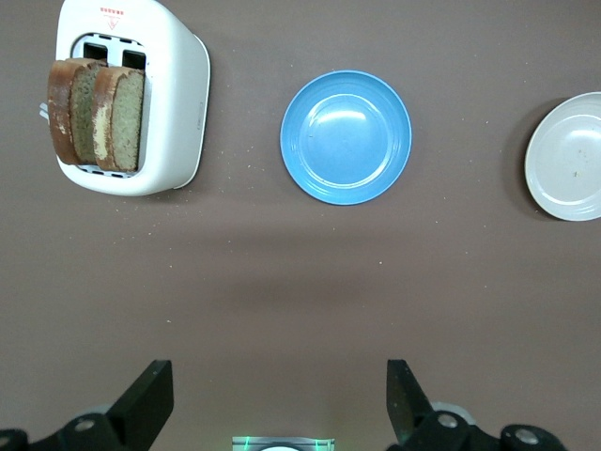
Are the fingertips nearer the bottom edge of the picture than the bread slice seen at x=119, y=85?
Yes.
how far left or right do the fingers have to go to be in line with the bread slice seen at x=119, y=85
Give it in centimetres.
Left 16.6 centimetres.
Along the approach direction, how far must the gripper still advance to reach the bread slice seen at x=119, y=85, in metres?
0.196 metres.
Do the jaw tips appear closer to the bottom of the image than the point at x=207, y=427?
No.
